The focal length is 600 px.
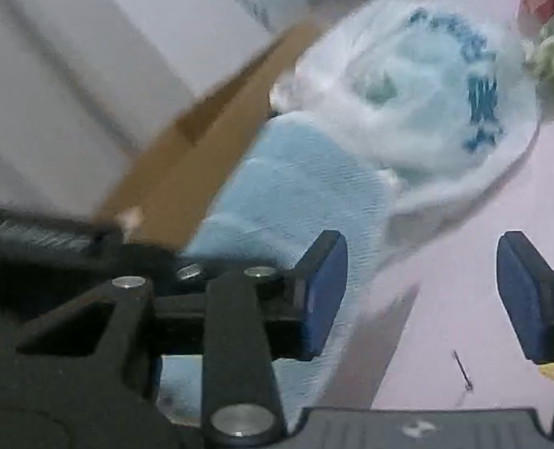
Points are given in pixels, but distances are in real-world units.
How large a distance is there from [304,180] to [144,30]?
1692 mm

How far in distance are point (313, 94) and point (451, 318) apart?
7.40 inches

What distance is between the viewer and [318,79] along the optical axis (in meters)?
0.409

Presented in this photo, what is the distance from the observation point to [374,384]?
307 millimetres

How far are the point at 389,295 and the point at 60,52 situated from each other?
1.801 meters

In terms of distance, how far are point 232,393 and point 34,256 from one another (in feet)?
0.498

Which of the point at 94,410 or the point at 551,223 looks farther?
the point at 551,223

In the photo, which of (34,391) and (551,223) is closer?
(34,391)

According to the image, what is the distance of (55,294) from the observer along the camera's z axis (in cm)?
22.4

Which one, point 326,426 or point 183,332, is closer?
point 326,426

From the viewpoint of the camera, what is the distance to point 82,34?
1834 millimetres

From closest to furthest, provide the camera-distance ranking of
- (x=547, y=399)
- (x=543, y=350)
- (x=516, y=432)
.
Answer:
(x=516, y=432), (x=543, y=350), (x=547, y=399)

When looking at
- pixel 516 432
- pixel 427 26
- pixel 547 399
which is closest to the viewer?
pixel 516 432

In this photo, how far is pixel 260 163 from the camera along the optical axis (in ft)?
0.853

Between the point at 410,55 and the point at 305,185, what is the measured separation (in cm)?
15.8

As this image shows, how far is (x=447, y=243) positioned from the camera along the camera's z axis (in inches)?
13.46

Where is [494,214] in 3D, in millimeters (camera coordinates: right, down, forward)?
(122, -4, 326)

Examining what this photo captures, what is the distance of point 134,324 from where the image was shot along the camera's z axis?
8.9 cm

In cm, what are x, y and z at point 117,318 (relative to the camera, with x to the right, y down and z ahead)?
(-2.5, 1.5, 9.0)

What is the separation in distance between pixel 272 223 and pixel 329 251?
0.397 feet

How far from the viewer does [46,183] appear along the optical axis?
67.62 inches

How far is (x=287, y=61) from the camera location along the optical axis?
21.75 inches

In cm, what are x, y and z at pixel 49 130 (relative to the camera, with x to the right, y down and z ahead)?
(-72.8, -26.3, 178.6)
